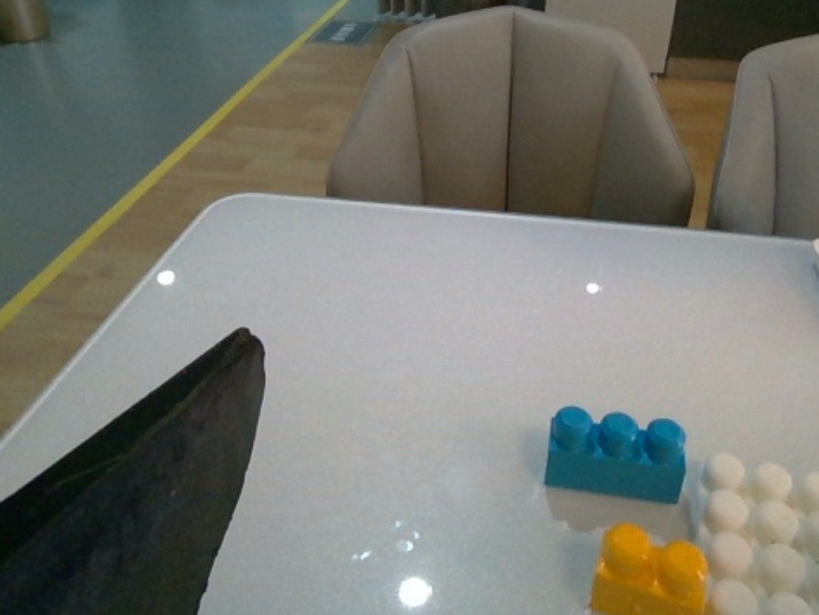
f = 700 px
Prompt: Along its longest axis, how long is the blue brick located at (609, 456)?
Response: 3.7 inches

